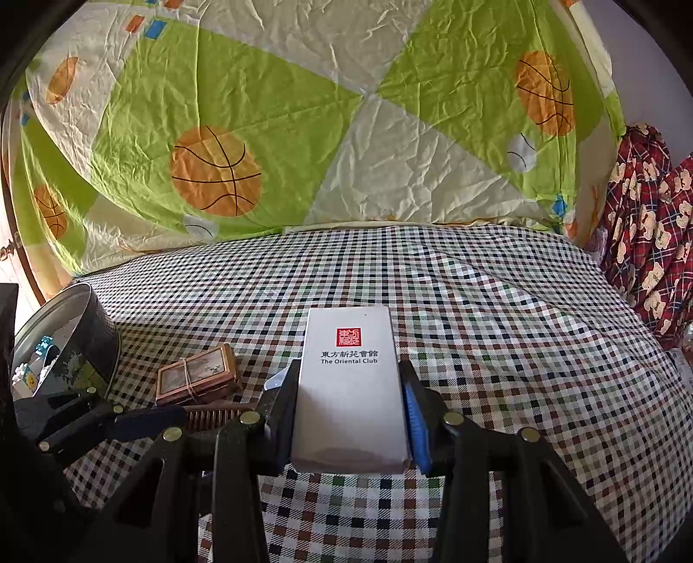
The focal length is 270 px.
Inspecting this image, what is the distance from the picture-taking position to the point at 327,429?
0.09 m

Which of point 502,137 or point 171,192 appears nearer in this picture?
point 502,137

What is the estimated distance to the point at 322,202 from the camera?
15.10 inches

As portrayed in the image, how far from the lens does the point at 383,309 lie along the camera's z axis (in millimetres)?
131

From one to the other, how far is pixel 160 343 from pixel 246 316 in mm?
103

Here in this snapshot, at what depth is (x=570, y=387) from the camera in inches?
5.90

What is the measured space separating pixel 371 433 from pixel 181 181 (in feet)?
1.45

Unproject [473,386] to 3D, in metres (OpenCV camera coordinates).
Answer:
(0.089, 0.064, 0.170)

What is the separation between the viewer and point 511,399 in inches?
6.12

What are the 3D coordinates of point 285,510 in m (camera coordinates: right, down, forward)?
(-0.036, 0.118, 0.110)

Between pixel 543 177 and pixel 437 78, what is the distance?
0.24 m

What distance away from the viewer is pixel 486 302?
0.816ft

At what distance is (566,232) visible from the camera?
36.4 centimetres

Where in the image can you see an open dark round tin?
(73, 342)

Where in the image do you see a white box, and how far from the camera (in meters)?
(350, 381), 0.101 meters

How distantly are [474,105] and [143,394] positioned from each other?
53.2 centimetres

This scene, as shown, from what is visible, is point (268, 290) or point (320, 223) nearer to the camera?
point (268, 290)

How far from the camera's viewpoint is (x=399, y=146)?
1.081 feet

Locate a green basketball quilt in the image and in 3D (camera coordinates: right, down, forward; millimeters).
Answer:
(347,130), at (-4, -231, 315)

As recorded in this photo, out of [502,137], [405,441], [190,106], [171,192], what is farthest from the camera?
[171,192]
